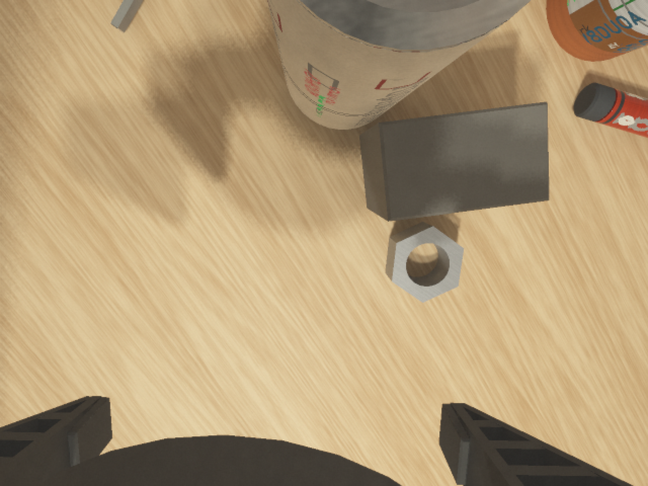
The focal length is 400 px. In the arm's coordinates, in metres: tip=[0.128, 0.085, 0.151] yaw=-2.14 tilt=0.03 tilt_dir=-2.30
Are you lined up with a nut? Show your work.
Nut: at (437, 275)
Where the gripper would land: (290, 303)
Gap right in the picture ≈ 0.073 m
Gap up in the picture ≈ 0.018 m
Picture right, in the arm's axes = (cos(yaw), sin(yaw)) = (cos(-2.14), sin(-2.14)) = (-0.539, -0.842)
Picture up, in the arm's axes = (-sin(yaw), cos(yaw)) = (0.842, -0.539)
Move = gap right × picture right + gap up × picture up = 0.073 × (-0.539, -0.842) + 0.018 × (0.842, -0.539) = (-0.024, -0.071) m
Goal = tip + move = (0.128, 0.085) + (-0.024, -0.071) = (0.104, 0.014) m
Distance to move = √((-0.024)² + (-0.071)²) = 0.075 m
Lined up (within 0.02 m)? 0.075 ≥ 0.02, so no
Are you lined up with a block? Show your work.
Block: at (457, 162)
Where the gripper would land: (290, 303)
Gap right in the picture ≈ 0.061 m
Gap up in the picture ≈ 0.072 m
Picture right, in the arm's axes = (cos(yaw), sin(yaw)) = (cos(-2.14), sin(-2.14)) = (-0.539, -0.842)
Picture up, in the arm's axes = (-sin(yaw), cos(yaw)) = (0.842, -0.539)
Move = gap right × picture right + gap up × picture up = 0.061 × (-0.539, -0.842) + 0.072 × (0.842, -0.539) = (0.028, -0.090) m
Goal = tip + move = (0.128, 0.085) + (0.028, -0.090) = (0.156, -0.005) m
Distance to move = √(0.028² + (-0.090)²) = 0.094 m
Lined up (within 0.02 m)? 0.094 ≥ 0.02, so no
